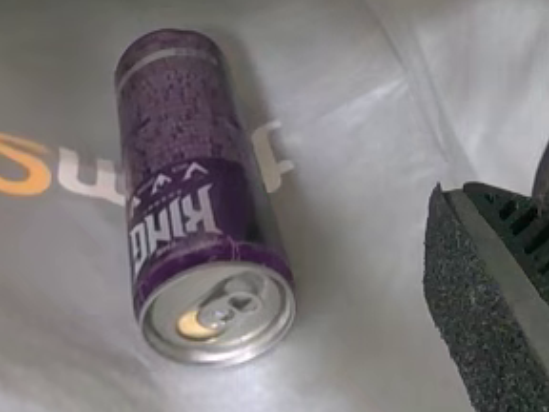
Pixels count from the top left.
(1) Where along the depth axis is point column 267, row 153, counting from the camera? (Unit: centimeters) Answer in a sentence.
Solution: The range from the camera to point column 267, row 153 is 33.9 centimeters.
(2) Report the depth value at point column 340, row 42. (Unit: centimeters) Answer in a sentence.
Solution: The z-distance from the camera to point column 340, row 42 is 37.2 centimeters.
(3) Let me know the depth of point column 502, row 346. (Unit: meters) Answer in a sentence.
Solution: Along the camera's viewing axis, point column 502, row 346 is 0.090 meters out.
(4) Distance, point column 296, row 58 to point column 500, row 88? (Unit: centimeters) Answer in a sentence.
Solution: In the real scene, point column 296, row 58 and point column 500, row 88 are separated by 21.8 centimeters, point to point.
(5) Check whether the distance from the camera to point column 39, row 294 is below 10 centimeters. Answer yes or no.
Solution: no
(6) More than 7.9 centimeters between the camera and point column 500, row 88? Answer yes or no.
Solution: yes
